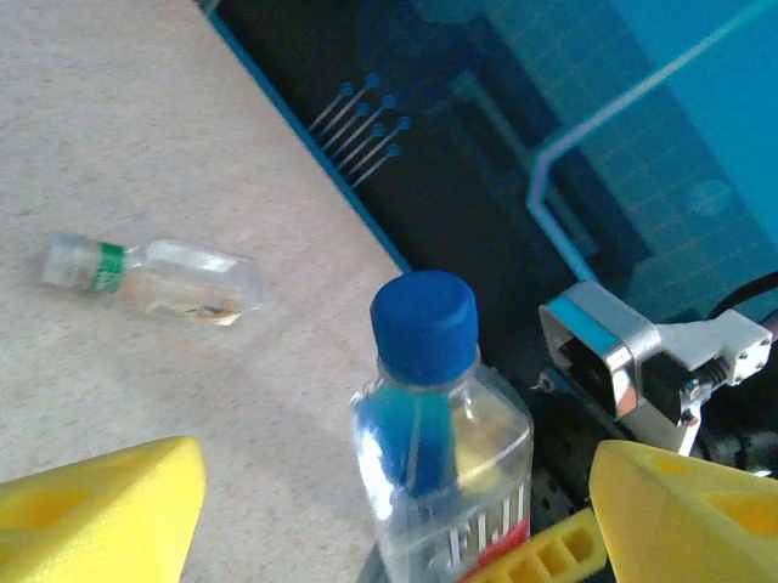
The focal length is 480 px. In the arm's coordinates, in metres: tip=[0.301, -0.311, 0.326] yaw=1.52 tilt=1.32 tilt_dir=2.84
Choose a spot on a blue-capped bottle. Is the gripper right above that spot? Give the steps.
Blue-capped bottle: pixel (441, 437)
Where the gripper would land: below the image
Offset right in the image ≈ 0.038 m
Offset up in the image ≈ 0.025 m
Image right, in the arm's axes = (cos(yaw), sin(yaw)) = (cos(1.52), sin(1.52)) = (0.051, 0.999)
Image up, in the arm's axes = (-sin(yaw), cos(yaw)) = (-0.999, 0.051)
Move = offset right · image right + offset up · image up = 0.038 · (0.051, 0.999) + 0.025 · (-0.999, 0.051) = (-0.023, 0.039) m
Goal = tip + move = (0.301, -0.311) + (-0.023, 0.039) = (0.278, -0.272) m
Length of the move = √((-0.023)² + 0.039²) = 0.045 m
Lined up (within 0.02 m)? 0.045 ≥ 0.02, so no
